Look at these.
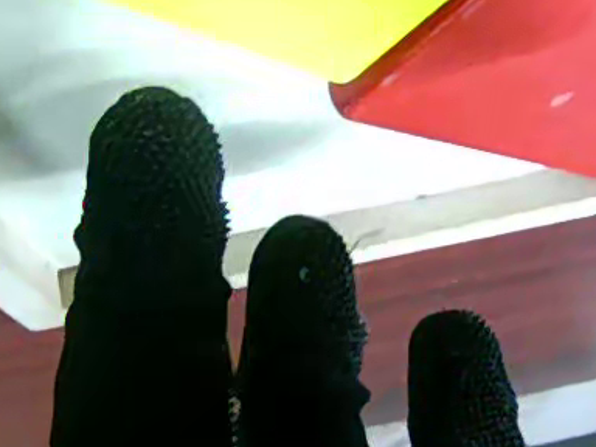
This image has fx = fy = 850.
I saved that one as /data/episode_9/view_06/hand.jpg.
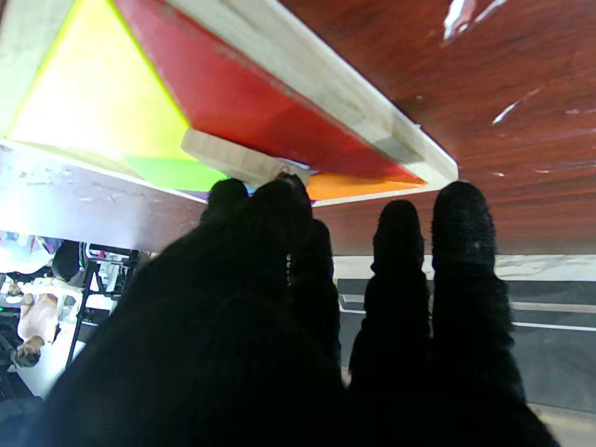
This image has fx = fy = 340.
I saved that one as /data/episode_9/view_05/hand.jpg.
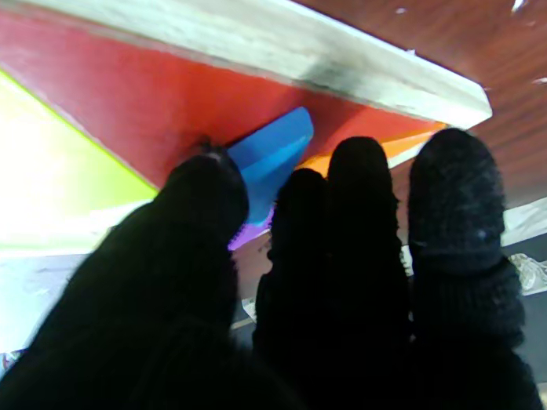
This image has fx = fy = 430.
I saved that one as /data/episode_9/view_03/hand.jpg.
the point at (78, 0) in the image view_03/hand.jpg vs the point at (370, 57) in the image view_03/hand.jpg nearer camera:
point at (78, 0) in the image view_03/hand.jpg
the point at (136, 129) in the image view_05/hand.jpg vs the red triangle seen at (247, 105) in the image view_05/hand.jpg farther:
point at (136, 129) in the image view_05/hand.jpg
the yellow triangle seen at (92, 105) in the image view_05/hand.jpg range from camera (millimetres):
112
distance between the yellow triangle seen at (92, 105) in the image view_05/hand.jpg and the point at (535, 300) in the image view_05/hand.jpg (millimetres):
470
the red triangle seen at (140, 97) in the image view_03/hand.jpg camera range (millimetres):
91
